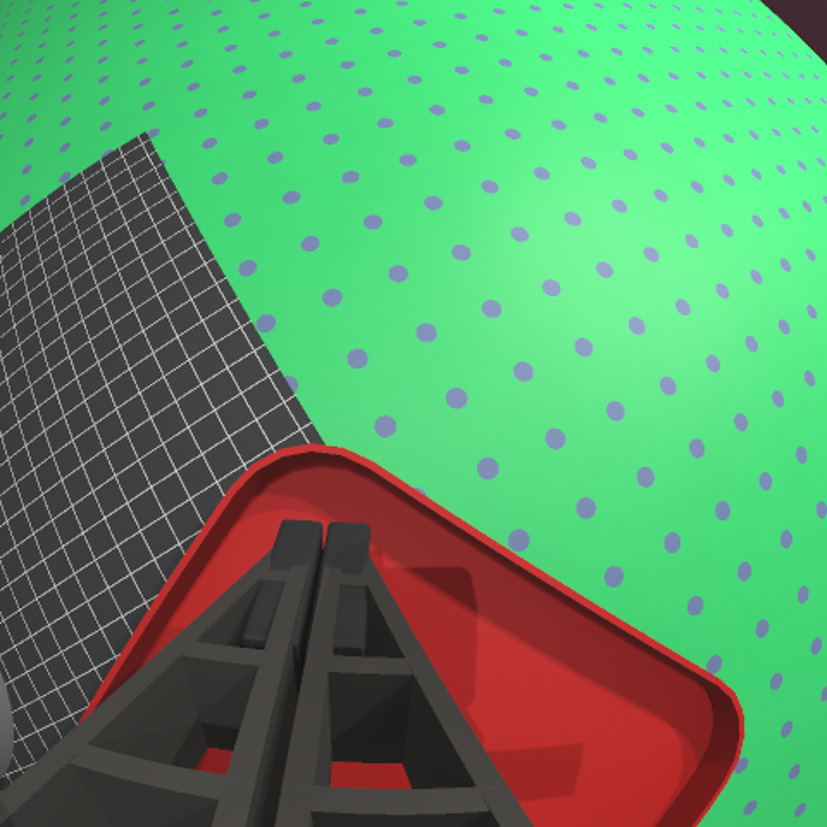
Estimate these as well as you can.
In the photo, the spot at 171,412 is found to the left of the gripper.
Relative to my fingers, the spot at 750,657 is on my right.
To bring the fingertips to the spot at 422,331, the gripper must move twenty-seven millimetres right, thirty-eight millimetres up and eighty-one millimetres forward.
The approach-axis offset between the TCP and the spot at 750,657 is twelve millimetres.
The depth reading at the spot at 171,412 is one hundred seventy-one millimetres.
